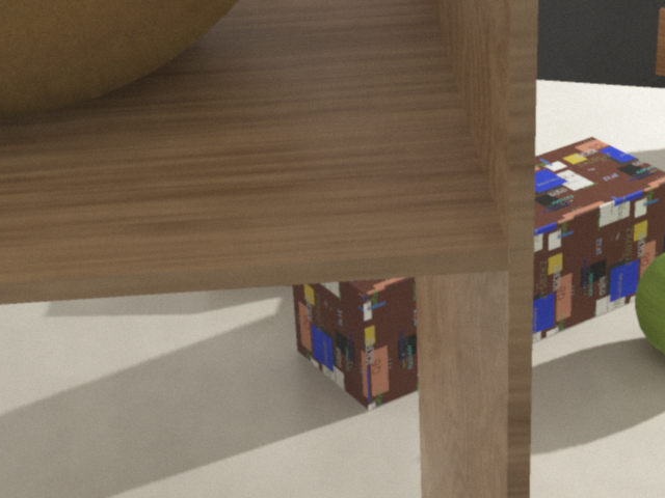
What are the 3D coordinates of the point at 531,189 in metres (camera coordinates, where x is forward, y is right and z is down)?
(0.333, 0.044, -0.013)

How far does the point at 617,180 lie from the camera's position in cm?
85.7

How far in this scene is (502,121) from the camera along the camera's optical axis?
0.337m

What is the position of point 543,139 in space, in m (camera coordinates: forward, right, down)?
(1.079, 0.152, -0.079)

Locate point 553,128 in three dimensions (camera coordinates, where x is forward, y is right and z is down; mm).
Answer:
(1095, 161, -88)

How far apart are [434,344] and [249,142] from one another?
18.4 cm

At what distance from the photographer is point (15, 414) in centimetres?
80.7

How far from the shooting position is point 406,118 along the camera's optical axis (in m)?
0.407

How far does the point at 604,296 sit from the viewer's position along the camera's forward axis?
0.861 metres

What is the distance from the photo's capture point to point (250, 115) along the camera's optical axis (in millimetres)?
414

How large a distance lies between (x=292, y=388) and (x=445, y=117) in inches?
16.87

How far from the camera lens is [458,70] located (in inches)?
16.43

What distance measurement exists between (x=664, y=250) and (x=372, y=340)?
20.4 centimetres

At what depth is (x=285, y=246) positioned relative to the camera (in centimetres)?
34.7

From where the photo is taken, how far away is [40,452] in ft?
2.544
